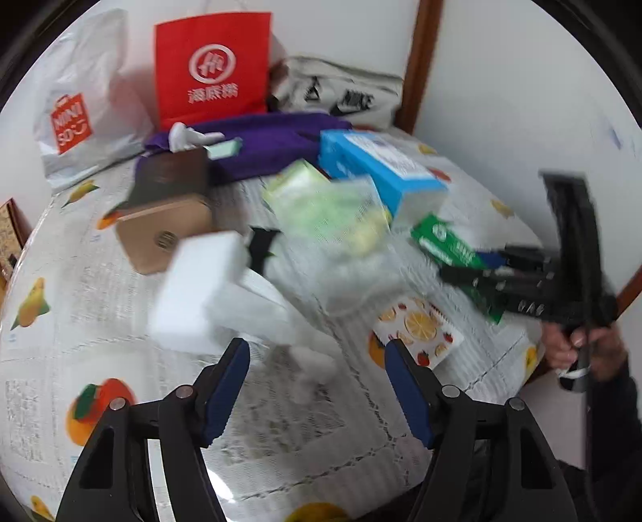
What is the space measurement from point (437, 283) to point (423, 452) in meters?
0.153

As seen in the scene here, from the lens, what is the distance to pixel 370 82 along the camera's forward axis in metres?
0.447

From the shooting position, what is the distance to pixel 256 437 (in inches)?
4.61

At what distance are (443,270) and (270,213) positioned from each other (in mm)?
183

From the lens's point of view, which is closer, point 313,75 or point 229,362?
point 229,362

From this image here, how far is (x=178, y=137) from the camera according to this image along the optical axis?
0.879 ft

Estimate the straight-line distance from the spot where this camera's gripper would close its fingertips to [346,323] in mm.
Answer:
53

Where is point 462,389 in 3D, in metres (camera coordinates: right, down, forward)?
(0.110, 0.084, 0.150)

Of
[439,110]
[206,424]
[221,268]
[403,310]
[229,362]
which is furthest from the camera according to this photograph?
[439,110]

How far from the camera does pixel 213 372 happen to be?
83 mm

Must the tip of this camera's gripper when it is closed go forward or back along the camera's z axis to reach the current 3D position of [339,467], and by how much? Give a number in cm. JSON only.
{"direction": "back", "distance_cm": 2.0}

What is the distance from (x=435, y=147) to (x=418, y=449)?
81.7cm

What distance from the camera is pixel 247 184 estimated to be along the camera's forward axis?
0.928 feet

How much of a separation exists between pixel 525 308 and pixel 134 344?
28.3 cm

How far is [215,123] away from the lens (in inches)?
14.34

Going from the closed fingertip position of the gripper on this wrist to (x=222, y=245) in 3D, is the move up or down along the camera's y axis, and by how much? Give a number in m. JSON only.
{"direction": "up", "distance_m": 0.056}

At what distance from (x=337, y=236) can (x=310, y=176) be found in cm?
6.3

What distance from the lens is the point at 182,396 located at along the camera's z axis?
0.067 meters

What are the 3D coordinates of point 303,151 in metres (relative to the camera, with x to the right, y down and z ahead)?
(-0.018, -0.168, 0.296)

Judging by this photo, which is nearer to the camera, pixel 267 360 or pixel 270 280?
pixel 267 360

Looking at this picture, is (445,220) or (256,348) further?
(445,220)

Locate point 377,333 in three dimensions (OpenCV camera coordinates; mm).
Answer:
(45, 40, 176)

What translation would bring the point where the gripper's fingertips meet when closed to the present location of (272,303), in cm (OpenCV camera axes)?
(-2.5, -2.1, 0.6)

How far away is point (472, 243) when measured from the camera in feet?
0.886

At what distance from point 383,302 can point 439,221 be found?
4.67 inches

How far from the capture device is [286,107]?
17.93 inches

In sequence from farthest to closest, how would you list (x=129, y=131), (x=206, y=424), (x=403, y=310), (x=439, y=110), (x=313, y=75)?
(x=439, y=110), (x=313, y=75), (x=129, y=131), (x=403, y=310), (x=206, y=424)
